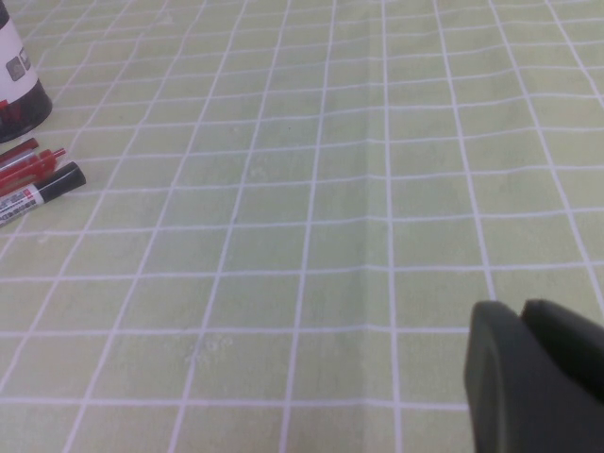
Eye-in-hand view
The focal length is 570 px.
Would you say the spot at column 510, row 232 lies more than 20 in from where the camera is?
No.
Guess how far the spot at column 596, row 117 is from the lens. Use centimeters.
36.3 cm.
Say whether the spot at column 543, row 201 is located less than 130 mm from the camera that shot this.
No.
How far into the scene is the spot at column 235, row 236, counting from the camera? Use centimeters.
Approximately 33.6 cm.
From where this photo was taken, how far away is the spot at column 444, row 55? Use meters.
It's roughly 0.452 m from the lens.
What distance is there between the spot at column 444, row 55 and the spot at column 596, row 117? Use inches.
Around 5.3 in.
